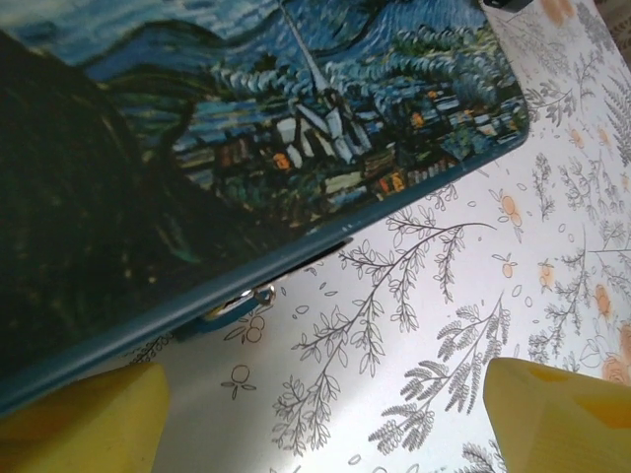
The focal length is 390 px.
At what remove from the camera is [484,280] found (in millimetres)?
198

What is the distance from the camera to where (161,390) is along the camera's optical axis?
0.301 ft

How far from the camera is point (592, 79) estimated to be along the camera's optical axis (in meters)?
0.364

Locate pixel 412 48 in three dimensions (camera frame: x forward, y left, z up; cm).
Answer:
(8.1, -2.0, 4.0)

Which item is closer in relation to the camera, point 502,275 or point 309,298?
point 309,298

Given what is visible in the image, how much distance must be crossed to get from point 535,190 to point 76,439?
10.64 inches

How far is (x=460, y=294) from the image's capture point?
0.608 feet

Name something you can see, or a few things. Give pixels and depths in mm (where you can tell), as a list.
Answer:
- teal padlock (209,317)
- painted box (297,109): 60 mm

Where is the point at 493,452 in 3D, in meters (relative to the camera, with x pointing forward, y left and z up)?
(0.169, -0.078, -0.096)

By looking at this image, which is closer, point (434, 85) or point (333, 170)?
point (333, 170)

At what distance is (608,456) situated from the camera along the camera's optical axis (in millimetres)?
56

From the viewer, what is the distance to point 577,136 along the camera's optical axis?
31.1 cm

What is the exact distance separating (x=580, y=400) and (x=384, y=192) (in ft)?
0.173

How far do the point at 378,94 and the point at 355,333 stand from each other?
99 millimetres

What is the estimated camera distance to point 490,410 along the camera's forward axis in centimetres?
9.2

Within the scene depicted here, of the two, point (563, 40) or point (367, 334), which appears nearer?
point (367, 334)

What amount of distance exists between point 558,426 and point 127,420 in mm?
82

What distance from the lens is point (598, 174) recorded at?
0.314 meters
